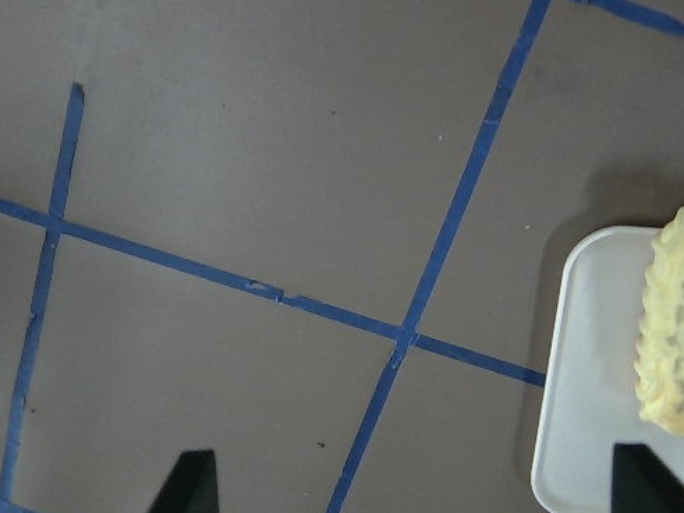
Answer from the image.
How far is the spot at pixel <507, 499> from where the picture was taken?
0.477 meters
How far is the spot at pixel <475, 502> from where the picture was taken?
0.480 meters
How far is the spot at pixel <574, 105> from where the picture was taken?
0.377 meters
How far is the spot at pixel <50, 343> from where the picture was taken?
0.461 meters
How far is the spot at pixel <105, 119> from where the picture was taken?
0.402 meters
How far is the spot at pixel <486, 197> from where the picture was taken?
0.400 meters
